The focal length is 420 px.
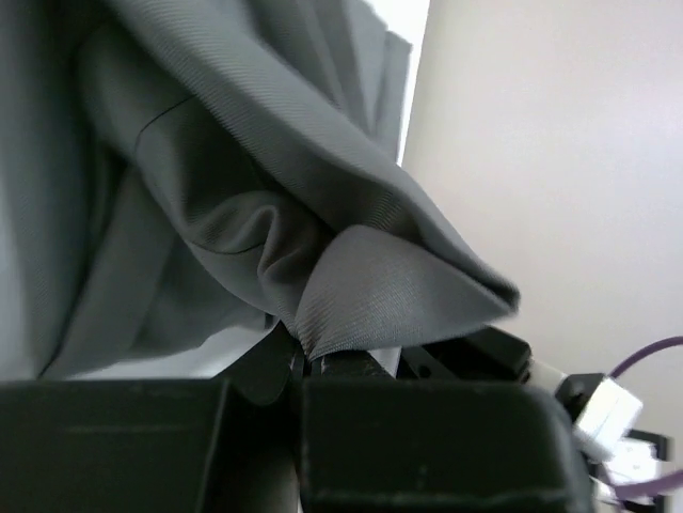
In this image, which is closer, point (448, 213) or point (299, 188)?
point (299, 188)

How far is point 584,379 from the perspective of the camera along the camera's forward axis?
0.248 metres

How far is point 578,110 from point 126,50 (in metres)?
0.781

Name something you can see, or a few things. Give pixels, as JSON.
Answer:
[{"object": "clothing", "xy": [384, 289]}]

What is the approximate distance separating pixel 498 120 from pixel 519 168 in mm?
97

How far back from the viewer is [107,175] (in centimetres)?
17.7

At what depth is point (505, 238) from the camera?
77.3 centimetres

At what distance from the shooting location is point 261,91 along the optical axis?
0.133 meters

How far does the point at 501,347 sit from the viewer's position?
26.5 cm

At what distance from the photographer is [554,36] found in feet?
2.390

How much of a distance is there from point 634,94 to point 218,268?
809 millimetres

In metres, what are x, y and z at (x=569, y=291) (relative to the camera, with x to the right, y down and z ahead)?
(0.419, 0.054, 0.739)

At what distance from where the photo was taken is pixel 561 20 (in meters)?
0.723

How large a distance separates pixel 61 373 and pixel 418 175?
0.741 meters

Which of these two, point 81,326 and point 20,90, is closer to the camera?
point 20,90

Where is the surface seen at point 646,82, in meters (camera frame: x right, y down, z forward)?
(0.517, -0.293, 0.685)

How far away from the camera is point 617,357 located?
71.5 cm

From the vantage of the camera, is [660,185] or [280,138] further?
[660,185]
